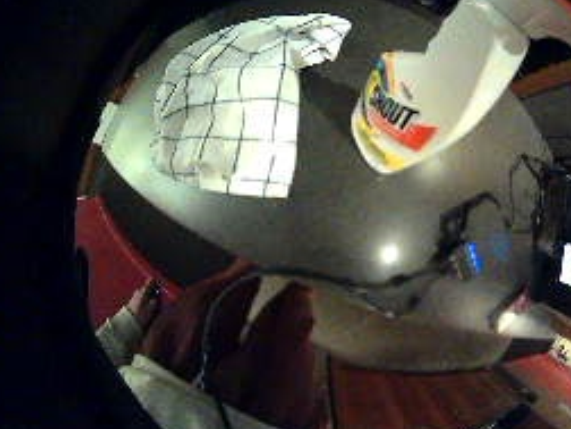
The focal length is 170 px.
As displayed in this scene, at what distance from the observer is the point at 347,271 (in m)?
0.239

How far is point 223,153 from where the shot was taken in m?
0.264

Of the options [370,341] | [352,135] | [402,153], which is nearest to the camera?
[402,153]

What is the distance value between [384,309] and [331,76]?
404 mm

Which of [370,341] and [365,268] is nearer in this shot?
[365,268]

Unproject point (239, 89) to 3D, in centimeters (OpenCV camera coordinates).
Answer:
(-8.0, -18.3, 22.5)

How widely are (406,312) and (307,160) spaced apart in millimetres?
307

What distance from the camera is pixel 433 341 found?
1.042 m

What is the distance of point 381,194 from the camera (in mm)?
223

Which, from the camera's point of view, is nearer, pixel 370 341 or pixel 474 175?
pixel 474 175

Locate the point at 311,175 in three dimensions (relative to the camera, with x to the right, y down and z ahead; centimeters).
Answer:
(3.6, -5.6, 24.5)

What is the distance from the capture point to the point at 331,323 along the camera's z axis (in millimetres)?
1397

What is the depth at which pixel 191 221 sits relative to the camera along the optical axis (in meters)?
0.296

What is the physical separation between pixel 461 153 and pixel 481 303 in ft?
1.077

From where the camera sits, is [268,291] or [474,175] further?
[268,291]

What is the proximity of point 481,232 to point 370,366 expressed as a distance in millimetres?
1934

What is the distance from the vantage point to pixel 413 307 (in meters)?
0.215

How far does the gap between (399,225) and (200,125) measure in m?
0.357

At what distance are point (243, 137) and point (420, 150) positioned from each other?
23.6 centimetres

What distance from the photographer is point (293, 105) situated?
0.229m

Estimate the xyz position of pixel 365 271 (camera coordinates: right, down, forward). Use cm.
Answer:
(11.9, 8.7, 23.3)

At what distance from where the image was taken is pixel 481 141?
0.543ft

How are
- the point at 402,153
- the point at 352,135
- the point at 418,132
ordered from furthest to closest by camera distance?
the point at 352,135 > the point at 402,153 > the point at 418,132
